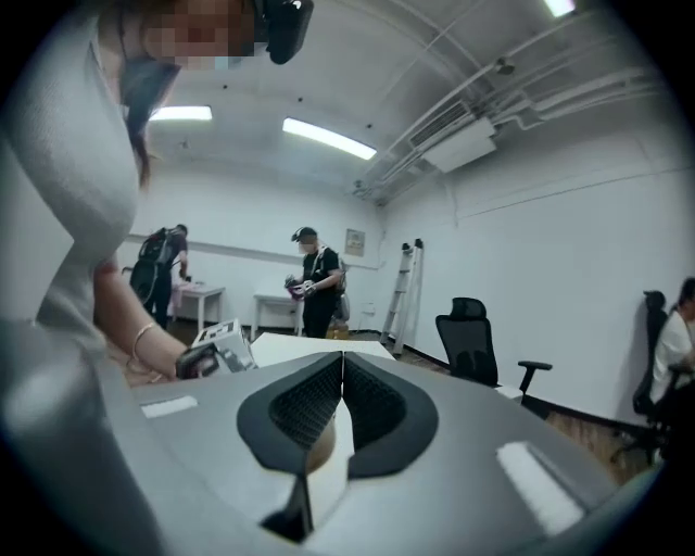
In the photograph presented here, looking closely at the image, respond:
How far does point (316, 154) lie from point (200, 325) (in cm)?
289.1

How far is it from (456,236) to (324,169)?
2404 mm

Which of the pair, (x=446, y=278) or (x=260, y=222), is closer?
(x=446, y=278)

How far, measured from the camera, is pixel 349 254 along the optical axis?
3094mm

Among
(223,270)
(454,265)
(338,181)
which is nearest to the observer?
(454,265)

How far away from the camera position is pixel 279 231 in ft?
8.544

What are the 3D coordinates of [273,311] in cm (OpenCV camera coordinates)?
(-118.6, 64.1, 255.2)

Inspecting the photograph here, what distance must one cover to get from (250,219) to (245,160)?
3.570ft

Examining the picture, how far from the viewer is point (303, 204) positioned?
276.2cm

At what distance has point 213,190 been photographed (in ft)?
6.994

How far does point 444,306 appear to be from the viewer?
1.928 m

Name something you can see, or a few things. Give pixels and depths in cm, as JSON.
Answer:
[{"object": "grey stepladder", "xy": [404, 295], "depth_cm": 240.6}]

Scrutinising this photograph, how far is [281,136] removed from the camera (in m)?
1.961

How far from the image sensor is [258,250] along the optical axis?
8.113ft

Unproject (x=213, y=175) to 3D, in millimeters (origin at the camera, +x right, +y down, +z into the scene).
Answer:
(-2238, -1653, 2109)

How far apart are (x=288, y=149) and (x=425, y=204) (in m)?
2.386

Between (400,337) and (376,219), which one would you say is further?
(376,219)

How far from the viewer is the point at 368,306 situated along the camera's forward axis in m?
3.200
